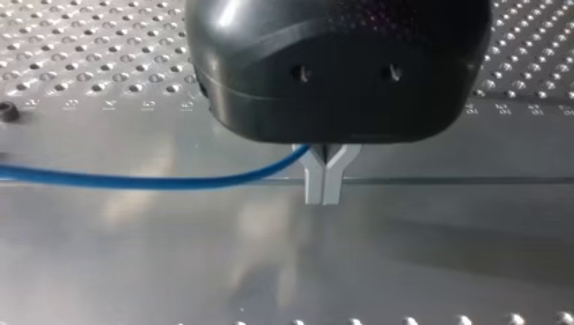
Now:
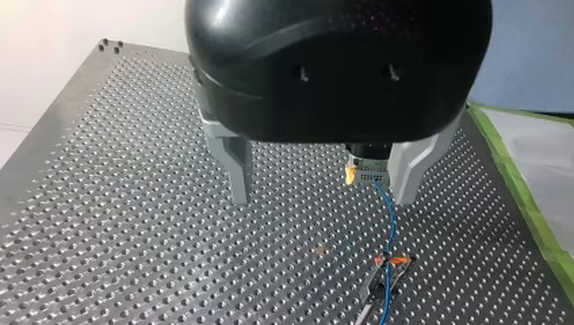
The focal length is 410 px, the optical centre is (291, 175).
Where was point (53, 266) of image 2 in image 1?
out of view
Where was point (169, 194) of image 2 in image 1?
out of view
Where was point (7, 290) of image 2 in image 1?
out of view
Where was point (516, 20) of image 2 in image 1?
out of view
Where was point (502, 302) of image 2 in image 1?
out of view
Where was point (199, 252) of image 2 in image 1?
out of view
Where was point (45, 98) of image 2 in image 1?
out of view
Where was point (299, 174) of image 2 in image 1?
out of view
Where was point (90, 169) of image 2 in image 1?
out of view
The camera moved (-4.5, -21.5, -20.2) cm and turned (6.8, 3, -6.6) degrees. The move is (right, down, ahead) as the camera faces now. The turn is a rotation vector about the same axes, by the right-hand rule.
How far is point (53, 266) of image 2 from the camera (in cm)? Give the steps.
Match in image 1: out of view, so can't triangulate
Depth ≈ 46.6 cm
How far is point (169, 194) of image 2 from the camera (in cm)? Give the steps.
Match in image 1: out of view, so can't triangulate
Depth ≈ 57.7 cm
